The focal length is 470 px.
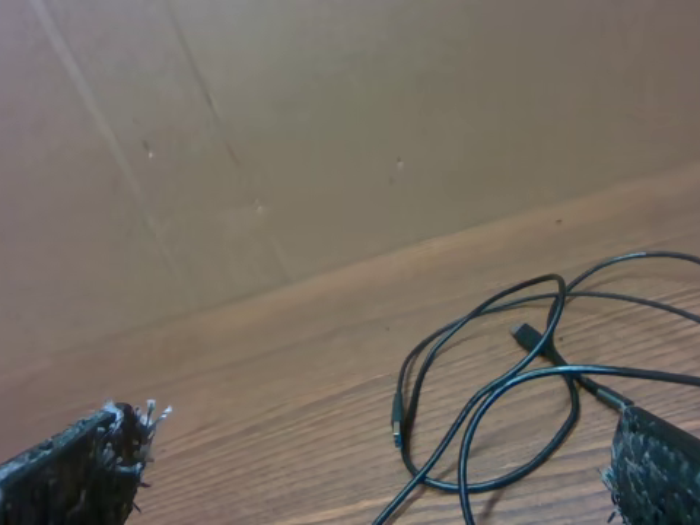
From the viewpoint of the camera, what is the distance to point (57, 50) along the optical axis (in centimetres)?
56.2

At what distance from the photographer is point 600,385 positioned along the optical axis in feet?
1.002

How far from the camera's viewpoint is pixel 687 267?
0.386 m

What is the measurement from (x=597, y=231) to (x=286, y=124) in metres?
0.379

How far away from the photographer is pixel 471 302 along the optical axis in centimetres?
45.9

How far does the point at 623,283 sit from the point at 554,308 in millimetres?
69

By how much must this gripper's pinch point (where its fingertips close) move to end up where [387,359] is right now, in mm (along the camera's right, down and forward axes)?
(27, 54, 335)

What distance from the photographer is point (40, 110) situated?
1.941 feet

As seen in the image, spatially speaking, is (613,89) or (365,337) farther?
(613,89)

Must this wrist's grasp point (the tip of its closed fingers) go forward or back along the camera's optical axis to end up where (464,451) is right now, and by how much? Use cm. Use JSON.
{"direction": "forward", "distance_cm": 16.8}

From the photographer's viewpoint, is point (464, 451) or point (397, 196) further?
point (397, 196)

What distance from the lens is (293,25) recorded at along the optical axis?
21.05 inches

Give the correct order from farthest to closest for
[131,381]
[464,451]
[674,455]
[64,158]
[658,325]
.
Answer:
[64,158] → [131,381] → [658,325] → [464,451] → [674,455]

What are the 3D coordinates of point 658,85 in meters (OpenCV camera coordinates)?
(0.365, -0.210, 0.528)

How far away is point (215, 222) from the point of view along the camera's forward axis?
63.6 centimetres

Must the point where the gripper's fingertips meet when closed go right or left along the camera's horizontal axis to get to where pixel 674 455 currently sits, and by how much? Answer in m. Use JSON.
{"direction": "right", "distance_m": 0.046}

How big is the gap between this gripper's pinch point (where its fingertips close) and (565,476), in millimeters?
228

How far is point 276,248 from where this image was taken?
64.5cm

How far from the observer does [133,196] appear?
0.628 meters

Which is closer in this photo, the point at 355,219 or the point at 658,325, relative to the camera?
the point at 658,325

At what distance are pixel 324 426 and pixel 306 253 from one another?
0.990ft

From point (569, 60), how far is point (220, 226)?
0.476m

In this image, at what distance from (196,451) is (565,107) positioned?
539 mm

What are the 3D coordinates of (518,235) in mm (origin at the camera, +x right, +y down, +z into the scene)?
(200, -32, 547)

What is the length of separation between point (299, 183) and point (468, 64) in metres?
0.249

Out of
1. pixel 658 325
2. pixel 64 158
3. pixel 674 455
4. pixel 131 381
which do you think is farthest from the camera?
pixel 64 158

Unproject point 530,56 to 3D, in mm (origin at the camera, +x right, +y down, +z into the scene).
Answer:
(208, -239, 528)
